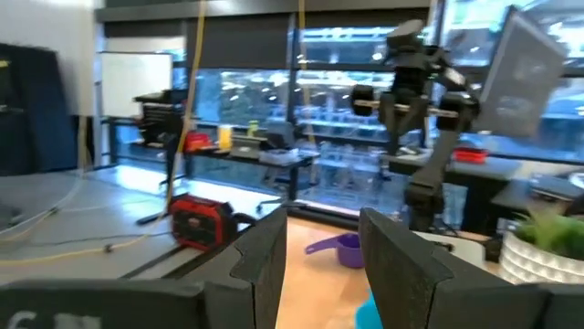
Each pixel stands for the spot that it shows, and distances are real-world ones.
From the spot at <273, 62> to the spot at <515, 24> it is 281 centimetres.
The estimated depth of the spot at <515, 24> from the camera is 89 centimetres.
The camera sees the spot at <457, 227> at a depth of 104 centimetres.
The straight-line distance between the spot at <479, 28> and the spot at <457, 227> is 216 centimetres.
